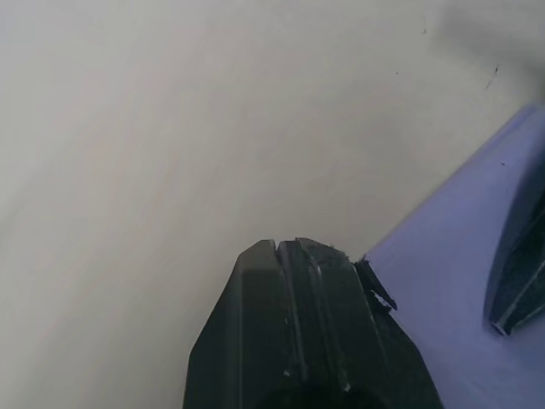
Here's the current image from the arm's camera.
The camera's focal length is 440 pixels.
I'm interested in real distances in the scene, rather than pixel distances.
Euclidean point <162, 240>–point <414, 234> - 2.3 in.
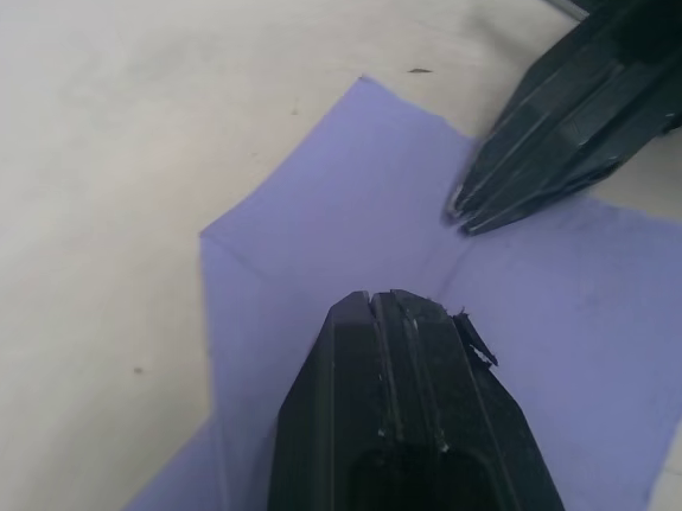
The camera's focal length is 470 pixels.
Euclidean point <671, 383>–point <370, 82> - 4.1 in.
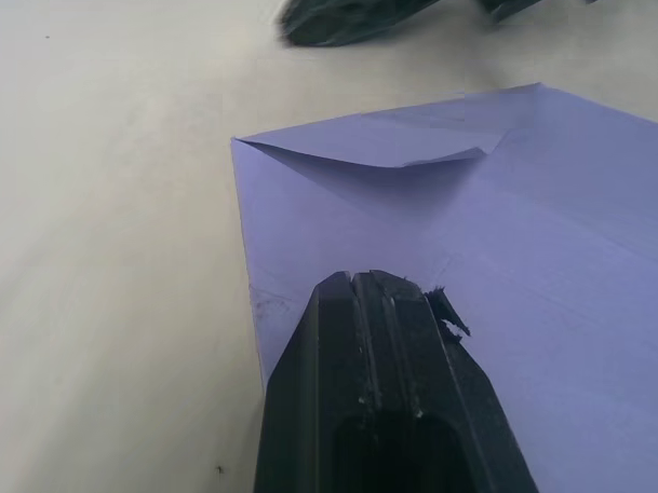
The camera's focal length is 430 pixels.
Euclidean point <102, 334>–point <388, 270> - 2.6 in.
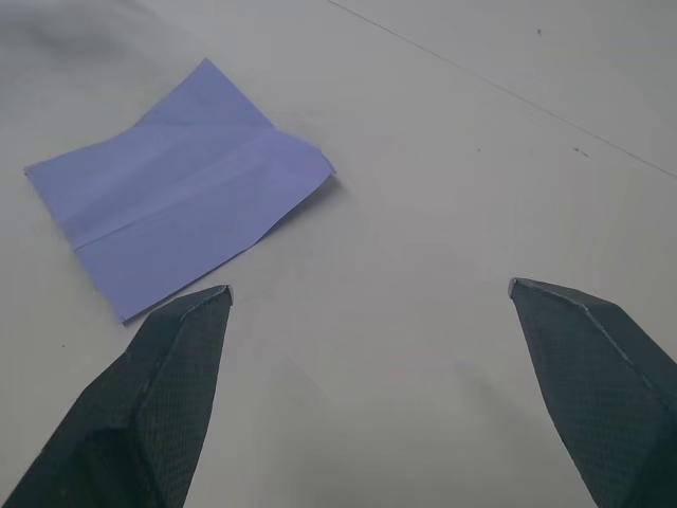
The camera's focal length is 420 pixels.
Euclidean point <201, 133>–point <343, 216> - 4.2 in.
